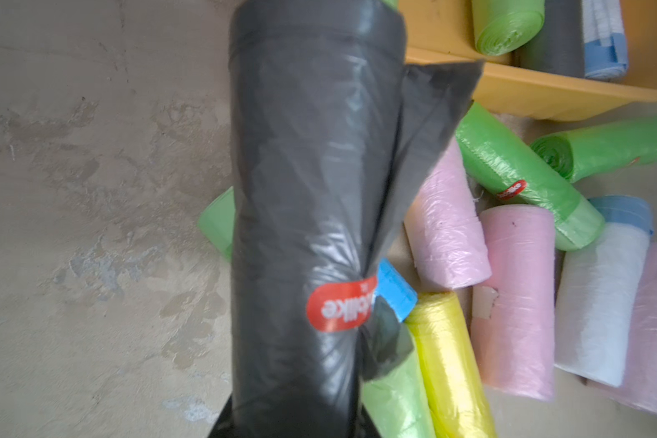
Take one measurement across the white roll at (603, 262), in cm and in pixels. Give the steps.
Actual size ≈ 14.4 cm
Opposite edges: (582, 376), (617, 195)
Size in pixels = √((617 - 582)² + (376 - 195)²) = 184 px
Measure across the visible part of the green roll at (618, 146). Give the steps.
Actual size ≈ 3.7 cm
Opposite edges: (612, 122), (623, 166)
Size in pixels = √((623 - 612)² + (166 - 122)²) = 45 px
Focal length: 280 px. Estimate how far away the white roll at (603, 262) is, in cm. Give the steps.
Depth = focal length × actual size / size in pixels = 280 × 14.4 / 184 = 21.9 cm
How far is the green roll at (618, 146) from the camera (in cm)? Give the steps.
Depth = focal length × actual size / size in pixels = 280 × 3.7 / 45 = 23.0 cm
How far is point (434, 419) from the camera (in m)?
0.20
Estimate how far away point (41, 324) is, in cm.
19.7
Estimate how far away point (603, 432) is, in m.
0.25
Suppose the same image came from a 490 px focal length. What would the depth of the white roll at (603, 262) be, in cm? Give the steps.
Depth = focal length × actual size / size in pixels = 490 × 14.4 / 184 = 38.3 cm
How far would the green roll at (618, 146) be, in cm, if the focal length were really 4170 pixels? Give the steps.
Depth = focal length × actual size / size in pixels = 4170 × 3.7 / 45 = 342.9 cm
